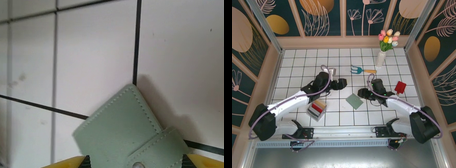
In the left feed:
From the viewpoint of this photo, the card holder near x=122, y=129 is 5.7 inches away.
From the camera's viewpoint, the closer of the point at x=177, y=52 and the point at x=46, y=80 is the point at x=177, y=52.
distance from the point at x=13, y=53 to the card holder near x=122, y=129 is roughly 7.8 inches
Checking the point at x=73, y=48 against the point at x=13, y=53, the one with less depth is the point at x=73, y=48.
From where the picture was taken, the point at x=172, y=118 is about 5.2 inches away.
The point at x=223, y=137 has a depth from the camera of 4.4 inches.
